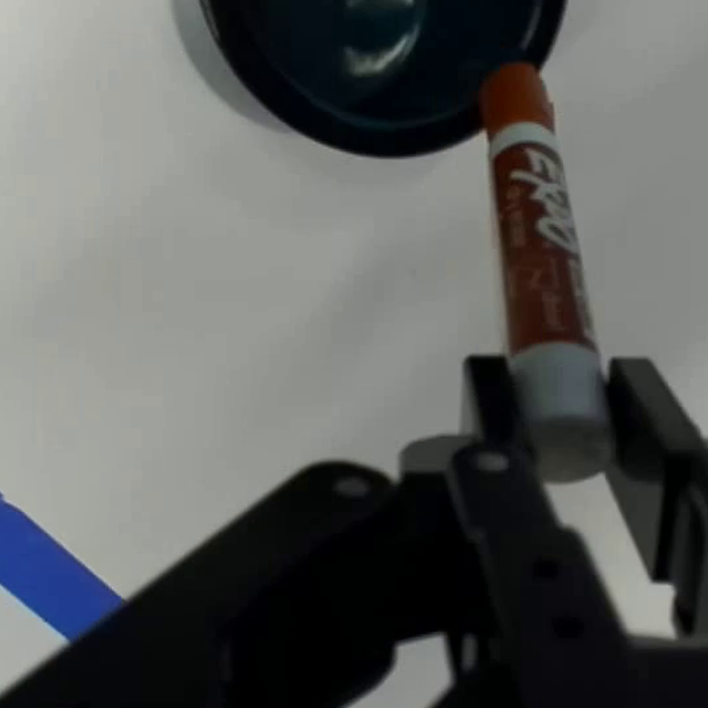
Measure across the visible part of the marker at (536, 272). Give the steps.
Real size ≈ 1.4 cm
Opposite edges: (503, 279), (581, 265)
Size in the image = √((581 − 503)² + (279 − 265)²) = 79 px
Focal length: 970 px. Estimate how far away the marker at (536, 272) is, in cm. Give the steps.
Distance = focal length × real size / size in the image = 970 × 1.4 / 79 = 17.2 cm
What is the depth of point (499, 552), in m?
0.101
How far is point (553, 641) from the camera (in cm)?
8.7
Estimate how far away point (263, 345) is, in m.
0.355
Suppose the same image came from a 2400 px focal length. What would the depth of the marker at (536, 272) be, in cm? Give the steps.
Distance = focal length × real size / size in the image = 2400 × 1.4 / 79 = 42.5 cm
